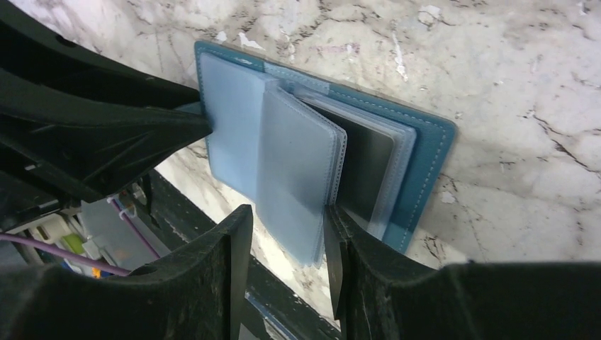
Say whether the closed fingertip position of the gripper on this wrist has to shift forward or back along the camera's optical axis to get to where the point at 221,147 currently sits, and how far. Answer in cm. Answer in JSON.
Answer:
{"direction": "forward", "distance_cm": 6.4}

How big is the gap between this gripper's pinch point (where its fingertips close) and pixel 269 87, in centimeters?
6.5

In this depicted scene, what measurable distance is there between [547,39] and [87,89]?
21.4 centimetres

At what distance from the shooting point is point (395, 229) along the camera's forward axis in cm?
15.4

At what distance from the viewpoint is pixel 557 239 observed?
0.113 m

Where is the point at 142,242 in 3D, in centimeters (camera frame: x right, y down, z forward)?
(-25.2, 11.0, 47.8)

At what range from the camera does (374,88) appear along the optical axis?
0.440 feet

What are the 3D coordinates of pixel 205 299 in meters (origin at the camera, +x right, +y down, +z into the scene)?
(-0.024, 0.031, 0.075)

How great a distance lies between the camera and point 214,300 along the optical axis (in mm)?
82

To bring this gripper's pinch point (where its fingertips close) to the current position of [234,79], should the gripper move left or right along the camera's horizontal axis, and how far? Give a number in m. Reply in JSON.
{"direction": "left", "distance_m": 0.033}

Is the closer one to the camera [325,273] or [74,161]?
[74,161]

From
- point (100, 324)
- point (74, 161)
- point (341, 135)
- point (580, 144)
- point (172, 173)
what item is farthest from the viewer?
point (172, 173)

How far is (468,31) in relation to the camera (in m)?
0.104

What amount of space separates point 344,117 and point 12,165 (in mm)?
165

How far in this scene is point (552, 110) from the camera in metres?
0.098

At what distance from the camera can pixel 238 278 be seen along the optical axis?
0.368 feet

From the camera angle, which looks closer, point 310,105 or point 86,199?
point 310,105

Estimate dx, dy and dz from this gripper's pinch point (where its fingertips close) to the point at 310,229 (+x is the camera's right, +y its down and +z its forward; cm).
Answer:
(1.1, 1.3, 1.8)

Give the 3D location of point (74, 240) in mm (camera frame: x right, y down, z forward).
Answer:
(-1588, 475, 2108)

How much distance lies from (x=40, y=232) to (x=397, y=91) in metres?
2.776

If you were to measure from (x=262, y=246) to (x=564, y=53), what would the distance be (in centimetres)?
21.8

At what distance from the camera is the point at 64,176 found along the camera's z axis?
0.159 meters

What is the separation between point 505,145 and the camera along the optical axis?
0.365 ft

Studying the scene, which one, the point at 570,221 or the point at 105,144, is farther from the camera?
the point at 105,144

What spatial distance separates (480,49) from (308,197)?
0.097m

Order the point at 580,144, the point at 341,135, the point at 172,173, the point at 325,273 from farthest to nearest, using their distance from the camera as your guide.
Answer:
the point at 172,173
the point at 325,273
the point at 341,135
the point at 580,144

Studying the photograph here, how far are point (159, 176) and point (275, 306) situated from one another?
0.598 ft
